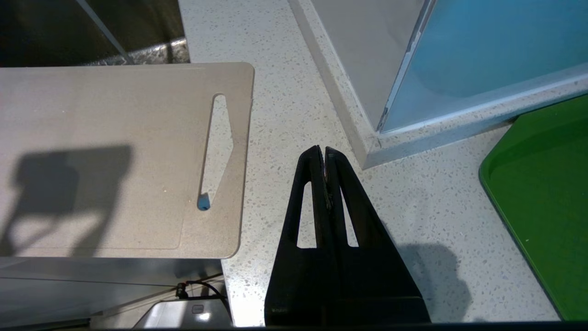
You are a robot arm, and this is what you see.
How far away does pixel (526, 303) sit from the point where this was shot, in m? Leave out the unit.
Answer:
0.264
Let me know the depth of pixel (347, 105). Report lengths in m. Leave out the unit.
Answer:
0.318
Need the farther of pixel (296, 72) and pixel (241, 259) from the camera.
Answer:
pixel (296, 72)
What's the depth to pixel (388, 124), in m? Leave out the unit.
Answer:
0.292
